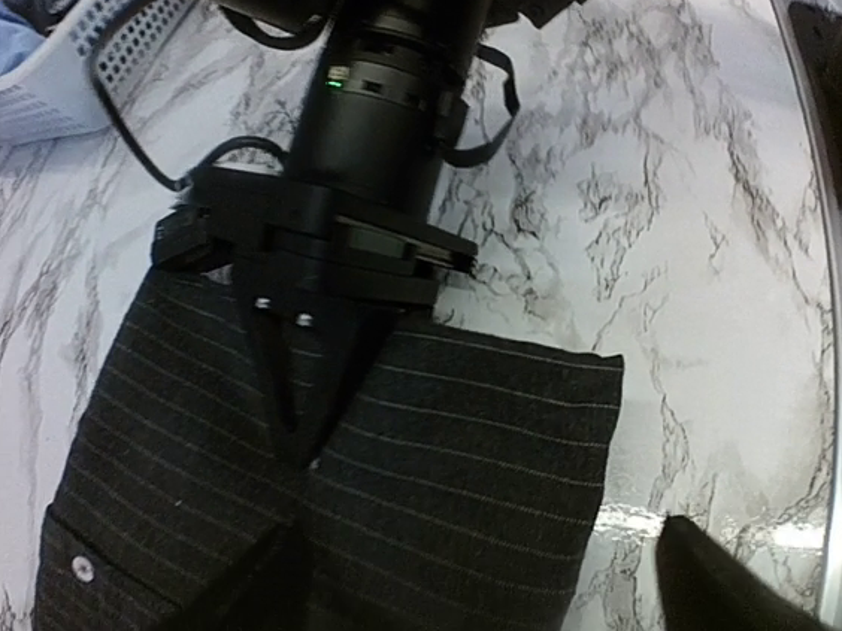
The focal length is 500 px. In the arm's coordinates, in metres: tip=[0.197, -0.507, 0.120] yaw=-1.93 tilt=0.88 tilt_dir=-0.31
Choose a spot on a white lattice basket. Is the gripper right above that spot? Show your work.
White lattice basket: pixel (66, 108)
Going straight down, the gripper lands at: (494, 538)
Gap right in the image ≈ -0.305 m
Gap up in the image ≈ 0.246 m
Image right, in the arm's axes = (cos(yaw), sin(yaw)) = (cos(-1.93), sin(-1.93)) = (-0.352, -0.936)
Image up, in the arm's axes = (-sin(yaw), cos(yaw)) = (0.936, -0.352)
Move = gap right × image right + gap up × image up = -0.305 × (-0.352, -0.936) + 0.246 × (0.936, -0.352) = (0.338, 0.199) m
Target = tip + move = (0.197, -0.507) + (0.338, 0.199) = (0.535, -0.308) m
Distance to move = √(0.338² + 0.199²) = 0.392 m
Lined up (within 0.02 m)? 0.392 ≥ 0.02, so no
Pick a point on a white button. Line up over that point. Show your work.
White button: pixel (82, 566)
Going straight down, the gripper lands at: (494, 538)
Gap right in the image ≈ -0.168 m
Gap up in the image ≈ -0.032 m
Image right, in the arm's axes = (cos(yaw), sin(yaw)) = (cos(-1.93), sin(-1.93)) = (-0.352, -0.936)
Image up, in the arm's axes = (-sin(yaw), cos(yaw)) = (0.936, -0.352)
Move = gap right × image right + gap up × image up = -0.168 × (-0.352, -0.936) + (-0.032) × (0.936, -0.352) = (0.029, 0.169) m
Target = tip + move = (0.197, -0.507) + (0.029, 0.169) = (0.226, -0.338) m
Distance to move = √(0.029² + 0.169²) = 0.171 m
Lined up before the move (within 0.02 m)? 0.171 ≥ 0.02, so no
